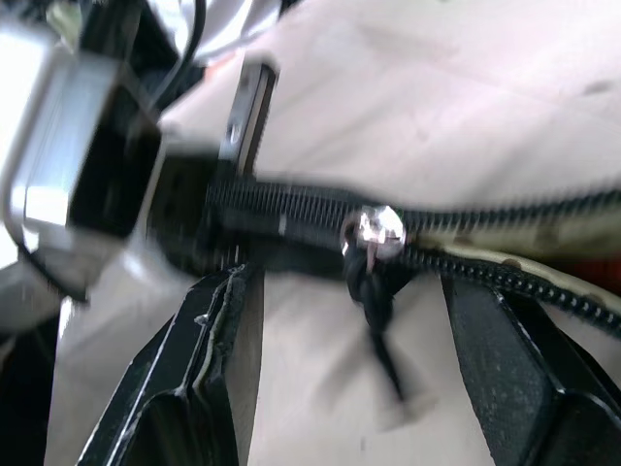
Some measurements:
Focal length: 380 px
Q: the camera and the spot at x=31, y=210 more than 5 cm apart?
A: Yes.
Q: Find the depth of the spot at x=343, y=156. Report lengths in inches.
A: 10.9 in.
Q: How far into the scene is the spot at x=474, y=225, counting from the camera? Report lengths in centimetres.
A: 7.6 cm.
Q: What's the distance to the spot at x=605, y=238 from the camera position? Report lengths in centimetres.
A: 6.7 cm.
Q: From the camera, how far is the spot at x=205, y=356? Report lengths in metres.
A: 0.060 m.
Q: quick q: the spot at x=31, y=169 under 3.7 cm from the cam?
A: No.
